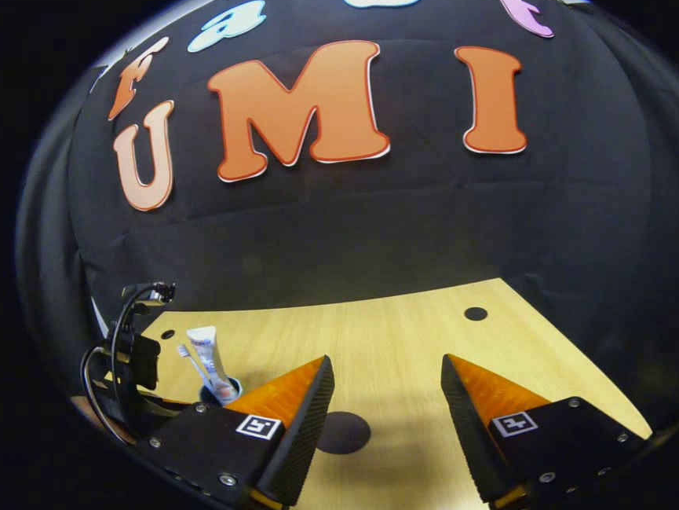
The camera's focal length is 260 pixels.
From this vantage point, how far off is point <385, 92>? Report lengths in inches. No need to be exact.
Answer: Somewhere near 16 in.
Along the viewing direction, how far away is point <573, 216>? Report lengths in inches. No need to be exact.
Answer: The camera is 17 in from point <573, 216>.
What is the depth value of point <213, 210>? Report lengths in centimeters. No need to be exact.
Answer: Roughly 57 cm.
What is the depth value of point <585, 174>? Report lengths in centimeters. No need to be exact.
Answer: It's about 38 cm away.
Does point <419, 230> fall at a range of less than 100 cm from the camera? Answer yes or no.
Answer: yes
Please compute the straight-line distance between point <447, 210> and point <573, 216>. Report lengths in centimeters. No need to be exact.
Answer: Somewhere around 38 cm.
